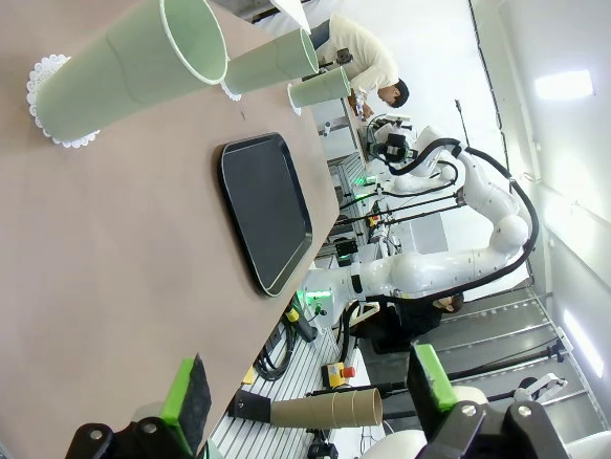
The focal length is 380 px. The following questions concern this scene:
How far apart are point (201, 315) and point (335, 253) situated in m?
2.48

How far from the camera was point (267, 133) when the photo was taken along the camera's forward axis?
0.78 metres

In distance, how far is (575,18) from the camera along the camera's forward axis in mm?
2188

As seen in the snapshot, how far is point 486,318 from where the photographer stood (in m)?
4.22

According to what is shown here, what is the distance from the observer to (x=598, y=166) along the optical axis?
2570mm

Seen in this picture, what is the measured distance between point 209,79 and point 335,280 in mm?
947

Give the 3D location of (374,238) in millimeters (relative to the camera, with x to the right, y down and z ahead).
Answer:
(549, 71, 2984)

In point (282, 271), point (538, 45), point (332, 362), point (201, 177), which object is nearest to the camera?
point (201, 177)

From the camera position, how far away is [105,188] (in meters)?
0.33

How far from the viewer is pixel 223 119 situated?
60.1cm

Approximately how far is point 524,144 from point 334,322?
3627 millimetres

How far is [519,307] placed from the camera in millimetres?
4191

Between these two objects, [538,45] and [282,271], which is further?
[538,45]

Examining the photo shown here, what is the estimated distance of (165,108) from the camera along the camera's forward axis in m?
0.45

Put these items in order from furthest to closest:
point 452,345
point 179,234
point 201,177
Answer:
point 452,345
point 201,177
point 179,234

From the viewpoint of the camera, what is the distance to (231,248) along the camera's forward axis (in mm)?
544

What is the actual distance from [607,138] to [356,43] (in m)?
2.19

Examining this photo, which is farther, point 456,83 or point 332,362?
point 456,83

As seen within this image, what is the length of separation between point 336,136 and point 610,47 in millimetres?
2357

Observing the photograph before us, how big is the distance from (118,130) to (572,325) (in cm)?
465.8

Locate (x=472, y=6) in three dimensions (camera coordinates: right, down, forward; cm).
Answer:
(171.5, -231.0, 319.0)

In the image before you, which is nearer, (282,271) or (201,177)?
(201,177)

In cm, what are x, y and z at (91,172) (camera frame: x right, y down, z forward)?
(-20.3, -5.4, 31.8)
